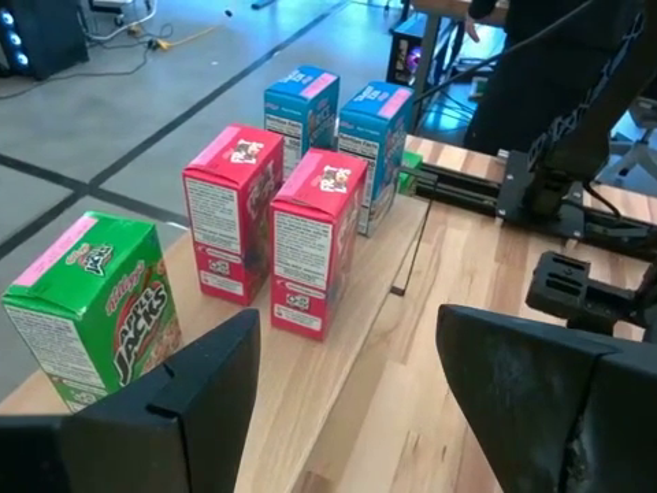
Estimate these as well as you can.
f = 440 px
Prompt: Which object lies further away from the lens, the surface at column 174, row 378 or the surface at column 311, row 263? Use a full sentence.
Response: Checking the surface at column 174, row 378 against the surface at column 311, row 263, the farther from the camera turns out to be the surface at column 311, row 263.

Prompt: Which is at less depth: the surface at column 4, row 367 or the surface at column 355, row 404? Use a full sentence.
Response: Of the surface at column 355, row 404 and the surface at column 4, row 367, the one nearer the lens is the surface at column 355, row 404.

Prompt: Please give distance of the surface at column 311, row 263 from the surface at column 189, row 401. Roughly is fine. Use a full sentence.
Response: The Euclidean distance from the surface at column 311, row 263 to the surface at column 189, row 401 measures 23 cm.

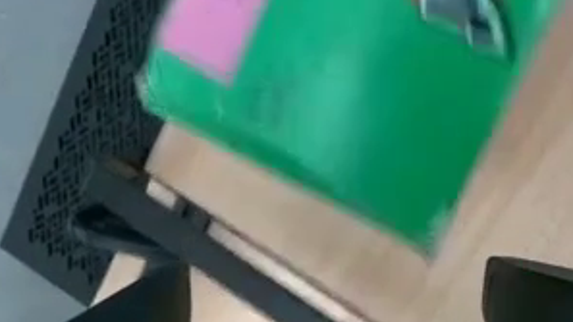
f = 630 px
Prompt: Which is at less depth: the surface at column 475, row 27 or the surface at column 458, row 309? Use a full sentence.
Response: Of the surface at column 458, row 309 and the surface at column 475, row 27, the one nearer the lens is the surface at column 475, row 27.

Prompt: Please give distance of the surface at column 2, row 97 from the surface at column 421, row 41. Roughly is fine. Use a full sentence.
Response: The Euclidean distance from the surface at column 2, row 97 to the surface at column 421, row 41 measures 137 cm.

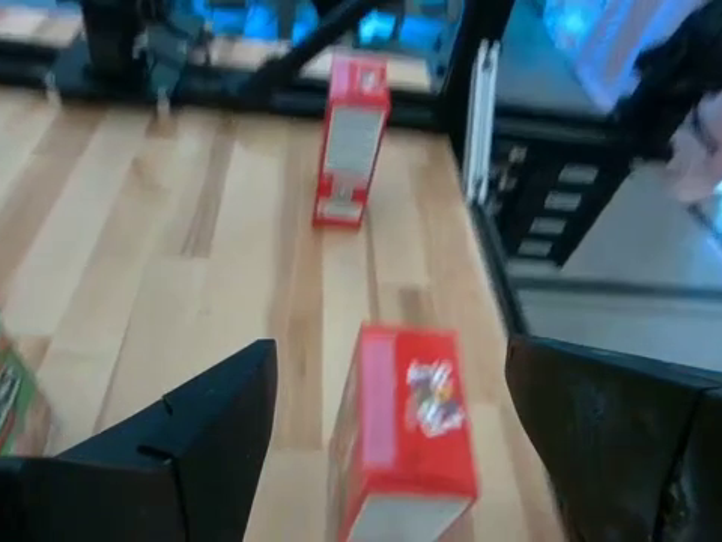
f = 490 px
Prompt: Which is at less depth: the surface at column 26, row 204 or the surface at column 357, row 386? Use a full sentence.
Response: Of the surface at column 357, row 386 and the surface at column 26, row 204, the one nearer the lens is the surface at column 357, row 386.

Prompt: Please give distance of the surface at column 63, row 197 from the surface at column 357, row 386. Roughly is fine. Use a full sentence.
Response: The Euclidean distance from the surface at column 63, row 197 to the surface at column 357, row 386 measures 34 cm.

